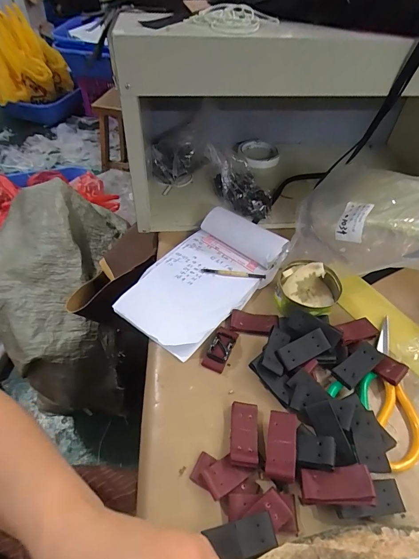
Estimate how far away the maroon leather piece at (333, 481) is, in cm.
30.1
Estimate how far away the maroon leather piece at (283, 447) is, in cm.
32.7
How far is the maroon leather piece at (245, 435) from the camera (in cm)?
34.3
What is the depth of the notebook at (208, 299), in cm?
47.7
